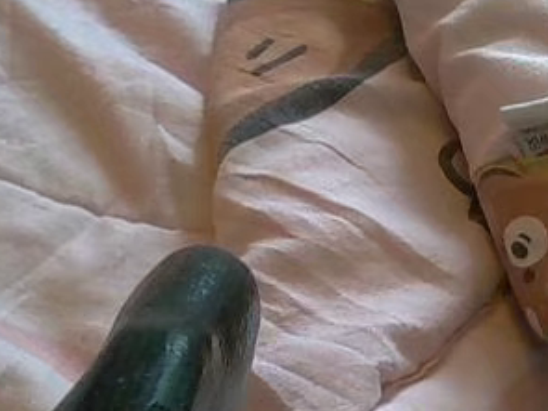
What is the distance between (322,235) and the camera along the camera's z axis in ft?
0.60

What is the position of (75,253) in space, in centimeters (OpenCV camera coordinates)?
(-5.2, 1.3, 20.8)

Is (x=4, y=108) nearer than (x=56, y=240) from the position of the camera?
No

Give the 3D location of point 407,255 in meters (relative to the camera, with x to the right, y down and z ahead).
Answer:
(0.032, 0.012, 0.177)

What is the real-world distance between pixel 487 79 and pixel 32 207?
12.7 cm

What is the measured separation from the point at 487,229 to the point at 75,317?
0.11 m

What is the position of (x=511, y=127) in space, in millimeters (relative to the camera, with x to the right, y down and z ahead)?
(57, -19, 178)

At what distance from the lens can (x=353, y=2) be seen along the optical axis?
25.1 cm

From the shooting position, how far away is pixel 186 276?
9.5cm

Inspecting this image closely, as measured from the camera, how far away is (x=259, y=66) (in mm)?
242

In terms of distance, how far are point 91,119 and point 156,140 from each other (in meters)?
0.02

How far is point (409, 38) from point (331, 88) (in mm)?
28

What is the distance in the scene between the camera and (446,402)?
155mm

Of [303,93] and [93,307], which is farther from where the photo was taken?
[303,93]

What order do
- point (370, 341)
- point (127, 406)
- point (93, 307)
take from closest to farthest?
point (127, 406)
point (370, 341)
point (93, 307)

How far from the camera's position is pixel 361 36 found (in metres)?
0.24

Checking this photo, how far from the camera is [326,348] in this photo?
16.3 centimetres

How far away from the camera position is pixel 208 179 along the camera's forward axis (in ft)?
0.74

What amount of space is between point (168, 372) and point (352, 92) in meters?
0.16

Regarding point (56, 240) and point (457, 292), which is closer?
point (457, 292)

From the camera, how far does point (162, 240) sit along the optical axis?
0.21 m

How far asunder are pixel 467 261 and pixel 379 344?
0.103 feet

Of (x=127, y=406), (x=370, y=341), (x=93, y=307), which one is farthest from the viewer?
(x=93, y=307)
